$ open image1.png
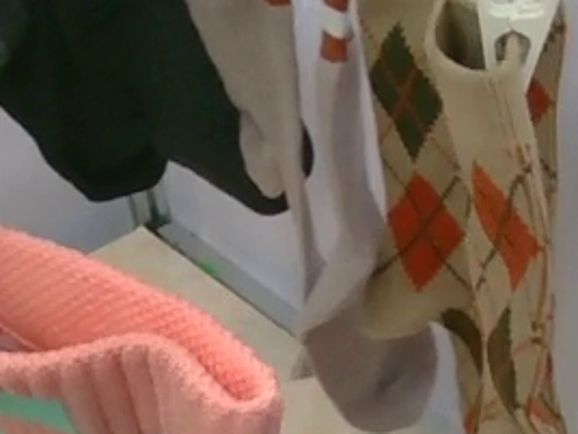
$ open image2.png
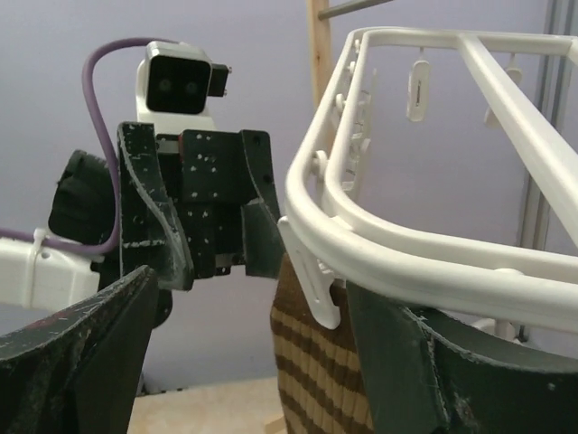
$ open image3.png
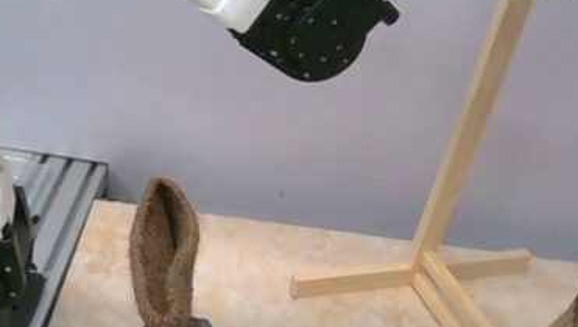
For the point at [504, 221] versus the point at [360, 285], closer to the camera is the point at [360, 285].
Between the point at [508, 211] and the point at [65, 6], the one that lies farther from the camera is the point at [508, 211].
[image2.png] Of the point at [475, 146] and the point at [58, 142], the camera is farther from the point at [475, 146].
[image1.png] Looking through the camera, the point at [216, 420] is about 12 cm away.
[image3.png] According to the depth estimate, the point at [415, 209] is 83 cm from the camera.
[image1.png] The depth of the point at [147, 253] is 85 cm.
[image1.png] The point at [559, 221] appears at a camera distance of 50 cm.
